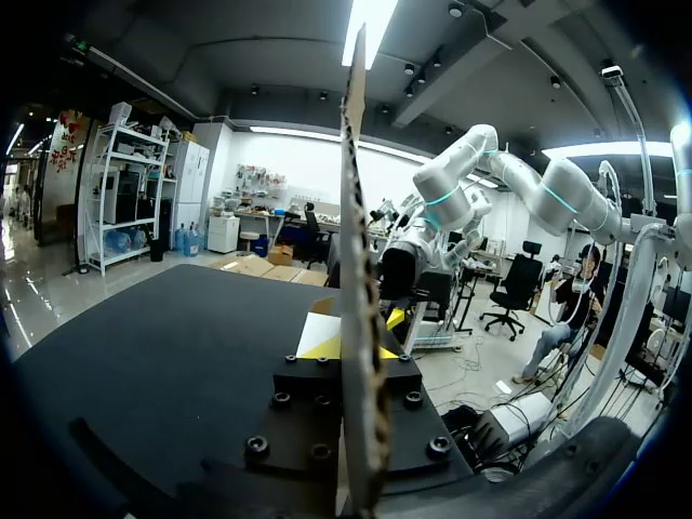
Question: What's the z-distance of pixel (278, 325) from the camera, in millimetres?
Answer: About 437 mm from the camera.

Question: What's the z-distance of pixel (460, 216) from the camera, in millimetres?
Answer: About 503 mm from the camera.

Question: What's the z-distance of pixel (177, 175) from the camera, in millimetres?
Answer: About 2932 mm from the camera.

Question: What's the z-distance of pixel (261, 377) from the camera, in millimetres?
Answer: About 279 mm from the camera.

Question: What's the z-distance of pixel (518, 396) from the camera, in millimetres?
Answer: About 785 mm from the camera.

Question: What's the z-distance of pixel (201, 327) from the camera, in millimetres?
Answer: About 354 mm from the camera.

